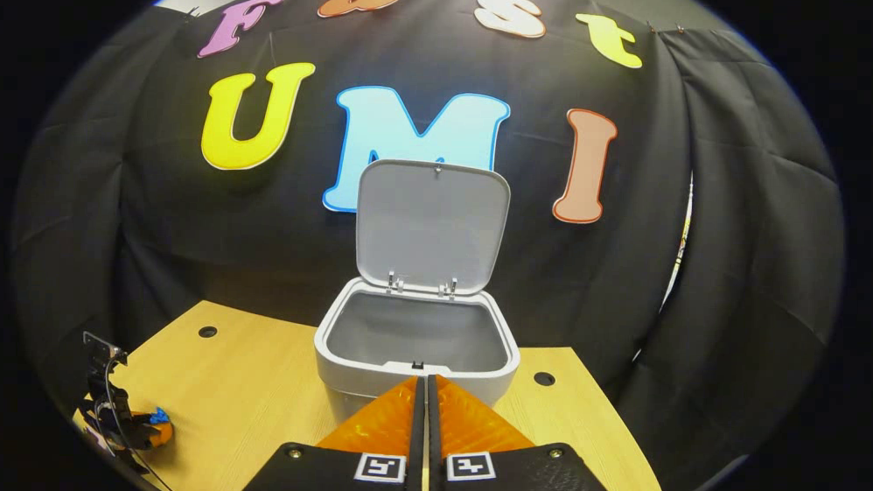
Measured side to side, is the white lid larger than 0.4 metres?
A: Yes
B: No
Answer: B
